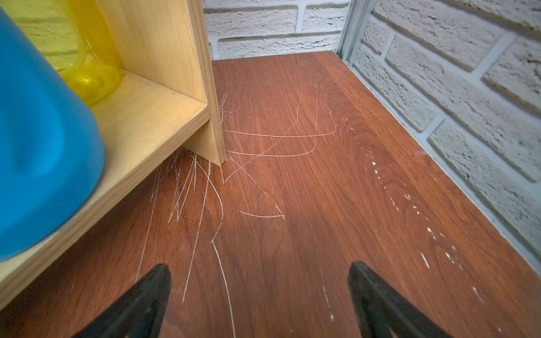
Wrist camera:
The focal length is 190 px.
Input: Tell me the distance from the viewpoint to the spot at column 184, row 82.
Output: 156 mm
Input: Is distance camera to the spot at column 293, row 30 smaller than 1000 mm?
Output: Yes
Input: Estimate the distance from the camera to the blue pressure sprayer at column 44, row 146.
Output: 81 mm
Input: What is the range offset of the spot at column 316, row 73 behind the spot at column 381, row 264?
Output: 187 mm
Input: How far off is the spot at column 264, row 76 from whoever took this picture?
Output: 337 mm
